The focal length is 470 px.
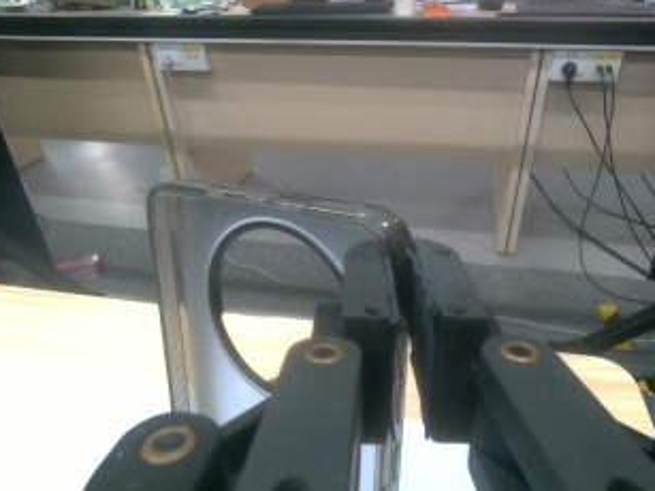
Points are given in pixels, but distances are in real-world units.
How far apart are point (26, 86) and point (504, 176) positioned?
168.7 cm

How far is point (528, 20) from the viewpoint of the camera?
2.729 ft

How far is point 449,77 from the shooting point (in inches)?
52.54

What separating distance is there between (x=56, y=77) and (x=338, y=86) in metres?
0.98

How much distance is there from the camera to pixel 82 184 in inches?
88.39

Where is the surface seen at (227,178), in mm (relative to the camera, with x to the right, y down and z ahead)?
(-422, -286, 2006)

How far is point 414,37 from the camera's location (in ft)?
2.94

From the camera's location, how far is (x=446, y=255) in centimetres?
10.0

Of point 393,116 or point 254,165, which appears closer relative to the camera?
point 393,116

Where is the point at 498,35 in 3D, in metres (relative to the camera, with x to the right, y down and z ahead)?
(0.324, -0.399, 0.859)

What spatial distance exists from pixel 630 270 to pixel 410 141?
854mm

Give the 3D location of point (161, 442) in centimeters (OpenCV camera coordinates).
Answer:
(-2.0, 2.4, 5.8)

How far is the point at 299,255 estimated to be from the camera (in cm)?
166.2

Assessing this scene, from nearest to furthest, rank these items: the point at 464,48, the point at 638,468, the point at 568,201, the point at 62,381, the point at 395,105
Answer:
1. the point at 638,468
2. the point at 62,381
3. the point at 464,48
4. the point at 395,105
5. the point at 568,201

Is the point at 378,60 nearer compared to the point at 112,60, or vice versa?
the point at 378,60

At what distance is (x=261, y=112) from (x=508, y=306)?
1.00 metres

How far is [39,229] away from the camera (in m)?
1.36

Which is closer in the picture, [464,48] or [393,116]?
[464,48]

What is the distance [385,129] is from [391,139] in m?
0.04

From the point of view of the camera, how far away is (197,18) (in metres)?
0.96

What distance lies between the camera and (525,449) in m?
0.05

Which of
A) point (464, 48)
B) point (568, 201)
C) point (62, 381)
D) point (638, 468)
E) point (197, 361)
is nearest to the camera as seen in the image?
point (638, 468)

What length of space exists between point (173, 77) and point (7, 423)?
142.5 cm
